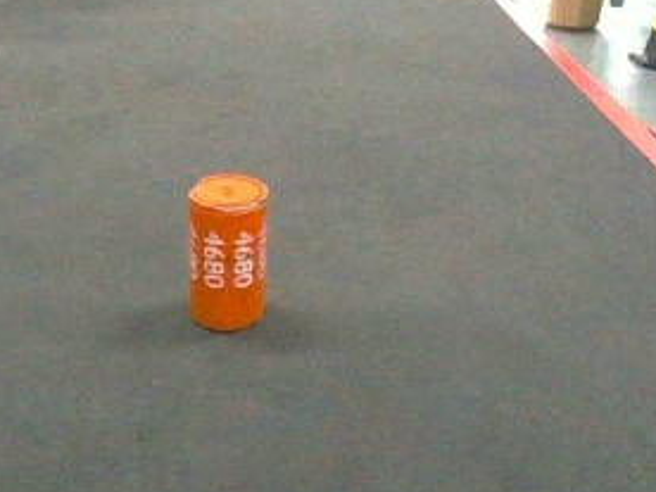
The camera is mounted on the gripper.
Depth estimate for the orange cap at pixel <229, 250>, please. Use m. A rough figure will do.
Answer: It's about 0.53 m away.
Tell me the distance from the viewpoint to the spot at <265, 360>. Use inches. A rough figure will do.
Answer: Close to 21 in.
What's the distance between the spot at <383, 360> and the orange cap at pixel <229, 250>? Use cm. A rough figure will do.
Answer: That's roughly 11 cm.
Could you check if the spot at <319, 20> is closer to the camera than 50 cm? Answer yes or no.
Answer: No.
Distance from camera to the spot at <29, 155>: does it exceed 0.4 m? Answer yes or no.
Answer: Yes.
